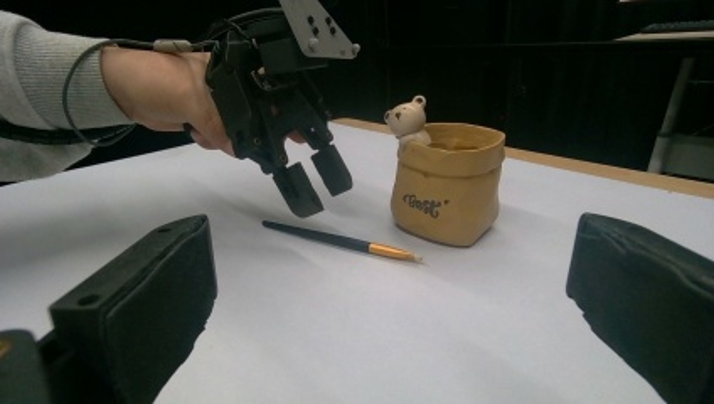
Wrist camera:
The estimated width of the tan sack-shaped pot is 8 cm.
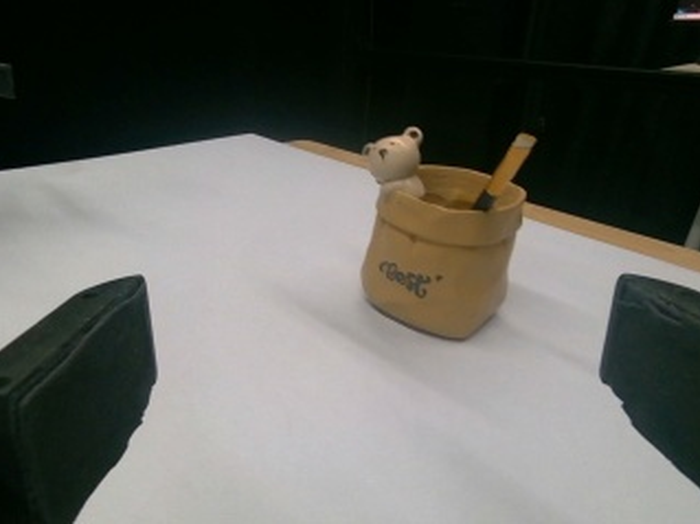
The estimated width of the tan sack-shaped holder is 7 cm.
